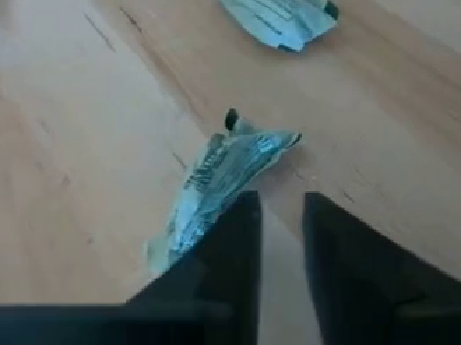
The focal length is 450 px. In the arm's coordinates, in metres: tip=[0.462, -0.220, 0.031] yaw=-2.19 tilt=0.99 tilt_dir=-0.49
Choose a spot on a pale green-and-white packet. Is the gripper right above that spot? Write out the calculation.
Pale green-and-white packet: pixel (280, 10)
Going straight down, the gripper lands at: (288, 232)
Gap right in the picture: about 0.003 m
Gap up in the picture: about 0.068 m
Picture right, in the arm's axes = (cos(yaw), sin(yaw)) = (cos(-2.19), sin(-2.19)) = (-0.580, -0.814)
Picture up, in the arm's axes = (-sin(yaw), cos(yaw)) = (0.814, -0.580)
Move = gap right * picture right + gap up * picture up = 0.003 * (-0.580, -0.814) + 0.068 * (0.814, -0.580) = (0.054, -0.042) m
Goal = tip + move = (0.462, -0.220) + (0.054, -0.042) = (0.516, -0.262) m
Distance to move = sqrt(0.054^2 + (-0.042)^2) = 0.068 m
Lined up (within 0.02 m)? 0.068 >= 0.02, so no
